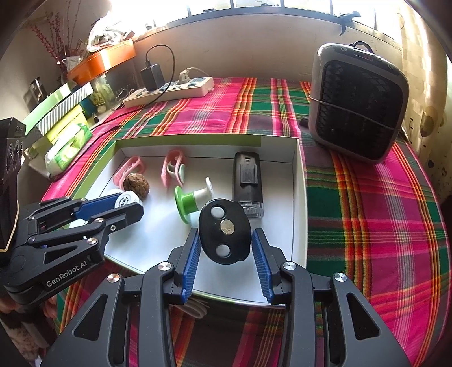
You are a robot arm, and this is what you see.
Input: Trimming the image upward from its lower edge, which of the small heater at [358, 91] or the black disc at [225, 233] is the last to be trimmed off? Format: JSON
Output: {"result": "the small heater"}
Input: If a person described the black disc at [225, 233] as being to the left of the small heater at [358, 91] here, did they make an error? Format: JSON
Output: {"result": "no"}
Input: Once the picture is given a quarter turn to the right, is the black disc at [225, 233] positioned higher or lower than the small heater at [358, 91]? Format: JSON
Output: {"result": "higher"}
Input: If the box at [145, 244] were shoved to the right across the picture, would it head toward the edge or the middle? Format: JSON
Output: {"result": "the middle"}
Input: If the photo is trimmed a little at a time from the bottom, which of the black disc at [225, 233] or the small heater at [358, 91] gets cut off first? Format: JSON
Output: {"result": "the black disc"}
